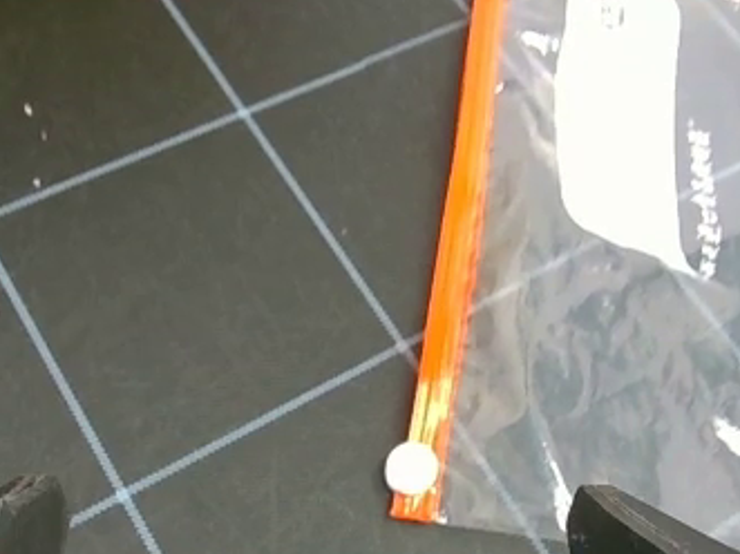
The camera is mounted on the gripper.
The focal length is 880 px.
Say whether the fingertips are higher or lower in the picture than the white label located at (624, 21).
lower
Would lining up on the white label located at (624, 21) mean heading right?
yep
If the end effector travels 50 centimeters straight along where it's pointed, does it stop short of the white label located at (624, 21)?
nope
